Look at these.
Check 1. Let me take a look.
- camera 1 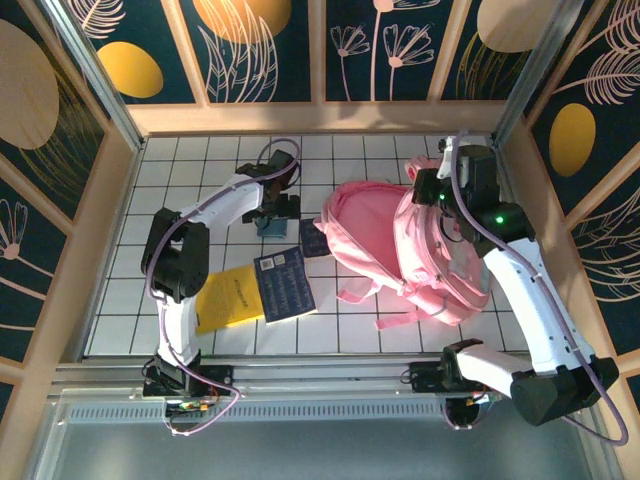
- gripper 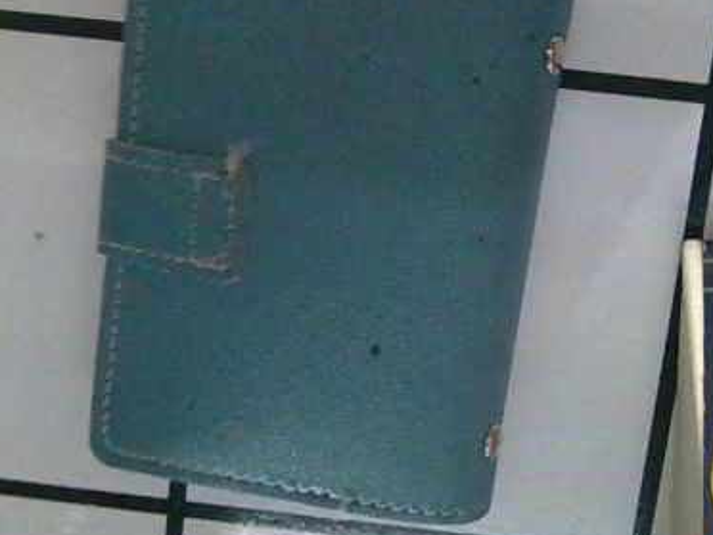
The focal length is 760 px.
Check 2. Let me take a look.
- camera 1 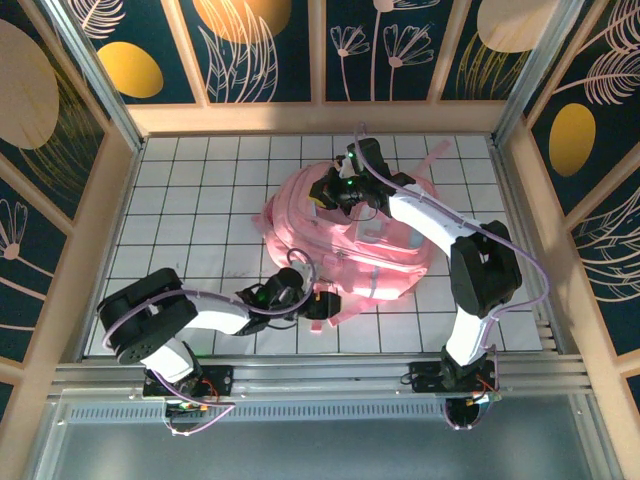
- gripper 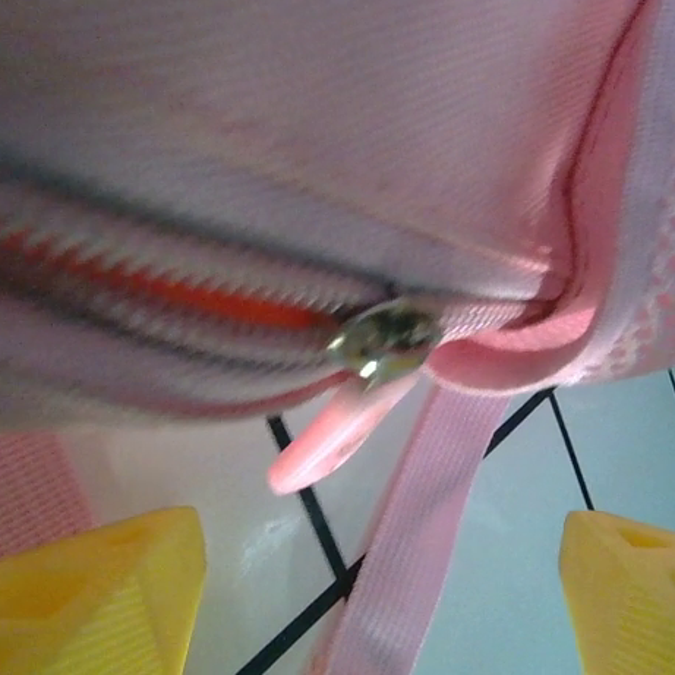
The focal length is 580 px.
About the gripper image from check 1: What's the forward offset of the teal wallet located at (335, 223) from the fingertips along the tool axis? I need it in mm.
About 50 mm
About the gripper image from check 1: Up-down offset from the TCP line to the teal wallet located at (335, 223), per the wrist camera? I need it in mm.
Up by 3 mm
